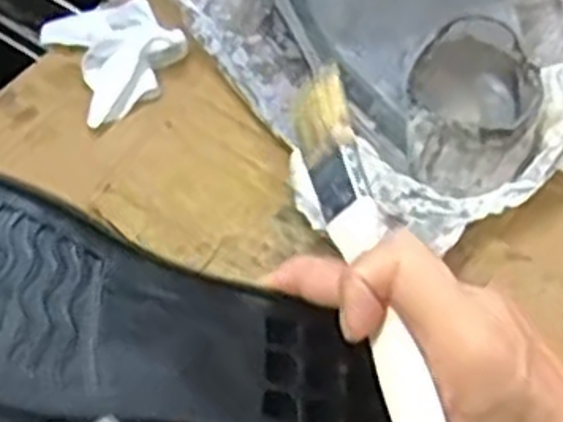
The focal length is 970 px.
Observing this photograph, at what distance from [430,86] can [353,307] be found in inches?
8.91

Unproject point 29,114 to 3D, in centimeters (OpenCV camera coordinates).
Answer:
(-14.2, -5.4, 53.9)

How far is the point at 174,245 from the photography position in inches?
19.28

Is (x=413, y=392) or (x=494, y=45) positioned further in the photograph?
(x=494, y=45)

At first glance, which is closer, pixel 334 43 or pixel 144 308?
pixel 144 308

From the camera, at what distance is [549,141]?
49.2 cm

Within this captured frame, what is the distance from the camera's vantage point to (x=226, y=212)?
503 mm

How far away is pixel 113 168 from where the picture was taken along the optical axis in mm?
514

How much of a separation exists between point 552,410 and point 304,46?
282 mm

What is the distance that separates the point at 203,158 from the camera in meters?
0.52

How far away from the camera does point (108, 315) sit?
343 mm

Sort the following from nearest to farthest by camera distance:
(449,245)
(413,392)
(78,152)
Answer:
1. (413,392)
2. (449,245)
3. (78,152)

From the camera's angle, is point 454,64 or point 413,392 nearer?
point 413,392

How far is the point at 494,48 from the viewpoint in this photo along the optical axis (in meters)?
0.51

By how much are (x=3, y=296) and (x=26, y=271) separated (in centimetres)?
1.3

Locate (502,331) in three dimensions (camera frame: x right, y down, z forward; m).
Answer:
(0.074, 0.040, 0.328)

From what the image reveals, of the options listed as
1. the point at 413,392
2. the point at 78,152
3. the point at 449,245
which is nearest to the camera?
the point at 413,392

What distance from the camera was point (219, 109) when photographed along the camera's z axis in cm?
53.8

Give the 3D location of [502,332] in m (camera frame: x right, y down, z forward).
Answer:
(0.074, 0.041, 0.327)

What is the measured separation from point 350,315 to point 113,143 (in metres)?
0.24

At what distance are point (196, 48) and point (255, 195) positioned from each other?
10.1 centimetres

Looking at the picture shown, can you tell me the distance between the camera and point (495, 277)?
0.50 metres

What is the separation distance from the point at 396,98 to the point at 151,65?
5.94 inches
